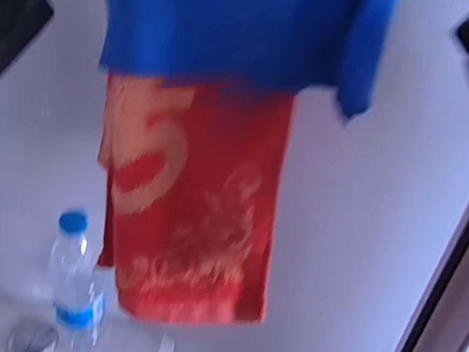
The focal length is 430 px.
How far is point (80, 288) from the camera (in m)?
0.52
